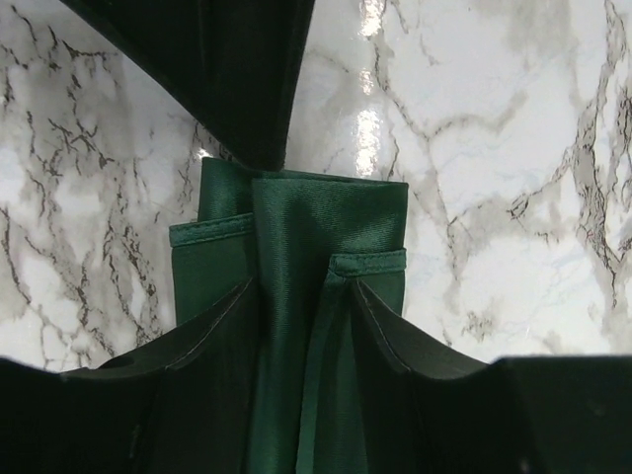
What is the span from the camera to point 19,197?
14.7 centimetres

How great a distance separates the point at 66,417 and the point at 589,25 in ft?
0.825

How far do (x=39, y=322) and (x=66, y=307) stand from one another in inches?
0.46

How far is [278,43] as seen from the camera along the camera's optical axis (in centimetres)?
9.7

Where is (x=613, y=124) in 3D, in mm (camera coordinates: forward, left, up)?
(196, -151, 60)

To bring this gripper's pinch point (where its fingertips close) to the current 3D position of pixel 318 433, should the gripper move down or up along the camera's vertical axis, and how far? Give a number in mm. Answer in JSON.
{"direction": "down", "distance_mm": 62}

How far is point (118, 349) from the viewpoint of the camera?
0.519 ft

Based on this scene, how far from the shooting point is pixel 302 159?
0.167m

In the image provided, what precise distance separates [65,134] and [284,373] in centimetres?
12.7

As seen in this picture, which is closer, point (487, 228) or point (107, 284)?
point (107, 284)

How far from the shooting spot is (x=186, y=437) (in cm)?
6.7

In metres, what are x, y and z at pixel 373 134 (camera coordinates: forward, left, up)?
(0.172, -0.025, 0.048)

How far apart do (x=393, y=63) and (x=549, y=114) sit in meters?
0.084

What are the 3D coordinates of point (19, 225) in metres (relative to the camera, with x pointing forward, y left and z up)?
(0.148, 0.116, 0.006)

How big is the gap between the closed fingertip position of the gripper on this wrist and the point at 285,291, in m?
0.006

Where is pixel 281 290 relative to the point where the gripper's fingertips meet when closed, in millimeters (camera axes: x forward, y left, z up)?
(0, 8, 0)

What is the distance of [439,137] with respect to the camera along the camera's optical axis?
7.02 inches

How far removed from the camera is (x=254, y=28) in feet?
0.308

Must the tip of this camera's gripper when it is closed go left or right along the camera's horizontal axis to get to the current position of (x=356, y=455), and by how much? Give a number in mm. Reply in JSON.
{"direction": "right", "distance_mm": 23}

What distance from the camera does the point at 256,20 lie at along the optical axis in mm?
93

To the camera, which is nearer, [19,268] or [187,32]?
[187,32]

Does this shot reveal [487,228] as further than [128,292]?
Yes

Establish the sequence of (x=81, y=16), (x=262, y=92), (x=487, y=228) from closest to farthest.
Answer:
(x=81, y=16)
(x=262, y=92)
(x=487, y=228)

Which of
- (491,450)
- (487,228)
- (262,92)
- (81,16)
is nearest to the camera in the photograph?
(491,450)

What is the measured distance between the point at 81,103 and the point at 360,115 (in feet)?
0.370

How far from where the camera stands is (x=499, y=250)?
7.44 inches

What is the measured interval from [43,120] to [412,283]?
167 mm
